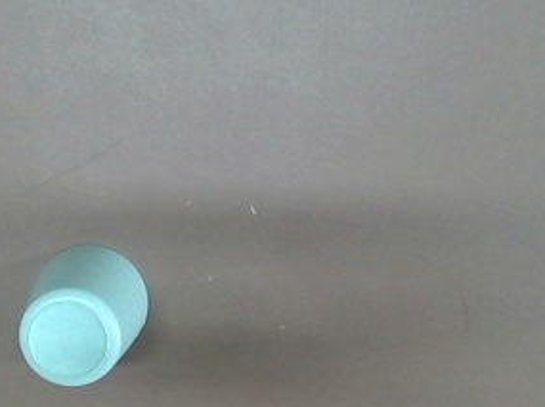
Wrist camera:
which is nearer, the mint green cup at <85, 321> or the point at <406, 262>
Tell me briefly.
=> The mint green cup at <85, 321> is nearer the lens.
Let me know the depth of the point at <117, 50>. Tell me briefly.
=> Its depth is about 45.5 cm.
how far away is the point at <377, 207> from the camera in this shot
Tell me briefly.
=> It's 48.1 cm away.
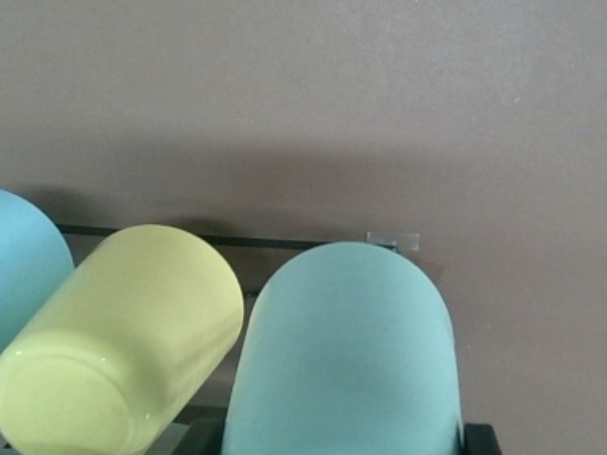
which is nearer, the point at <443, 394> or the yellow cup at <116, 348>
Tell me briefly.
=> The point at <443, 394> is nearer the lens.
Let me know the depth of the mint green cup at <343, 370>. Tell me briefly.
=> Its depth is about 14.3 cm.
how far away is the point at <324, 443> from the camera in this shot
Tell me briefly.
=> It's 12.4 cm away.
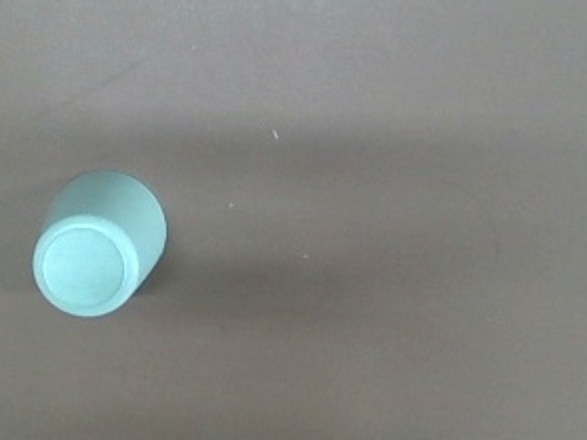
which is nearer, the point at <573, 337> or the mint cup at <99, 249>
Tell me briefly.
=> The mint cup at <99, 249> is nearer the lens.
Let me know the depth of the point at <109, 315>. Tell me briefly.
=> Its depth is about 49.5 cm.
how far away is the point at <87, 367> from the camera in this shot
Tell me briefly.
=> It's 50.2 cm away.
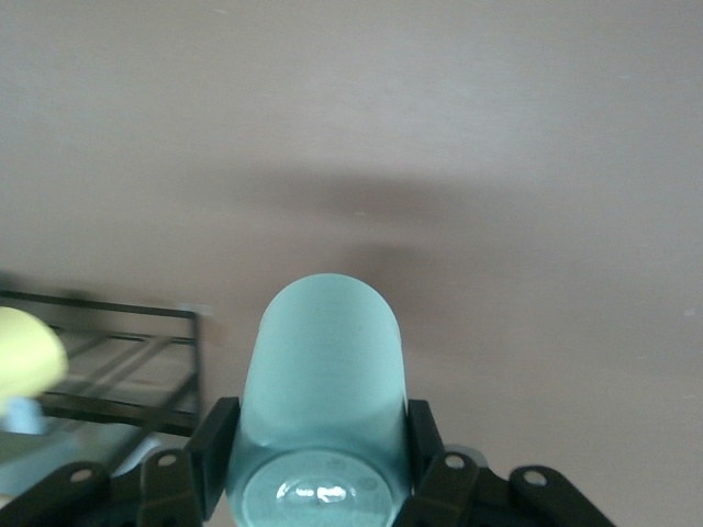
which is nearer, the mint green cup at <321, 379> or the point at <87, 388>
Tell me briefly.
=> The mint green cup at <321, 379> is nearer the lens.
Let me know the depth of the point at <505, 286>. Tell me briefly.
=> Its depth is about 36.1 cm.
how far away is the point at <223, 352> from the camera in this shot
Tell me briefly.
=> It's 40.7 cm away.
